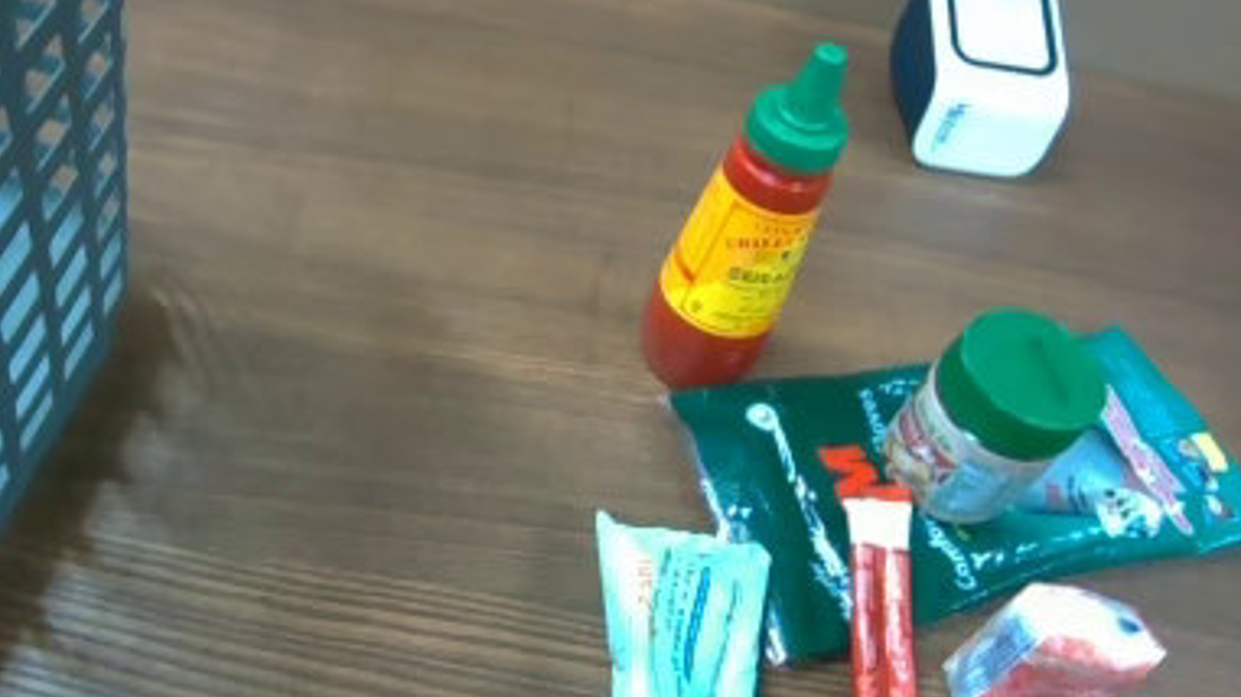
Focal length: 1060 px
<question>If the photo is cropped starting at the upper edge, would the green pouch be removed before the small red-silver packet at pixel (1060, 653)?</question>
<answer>yes</answer>
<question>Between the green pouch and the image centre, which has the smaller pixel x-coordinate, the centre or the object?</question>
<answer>the centre</answer>
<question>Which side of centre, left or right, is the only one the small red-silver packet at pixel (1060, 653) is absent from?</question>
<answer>left</answer>
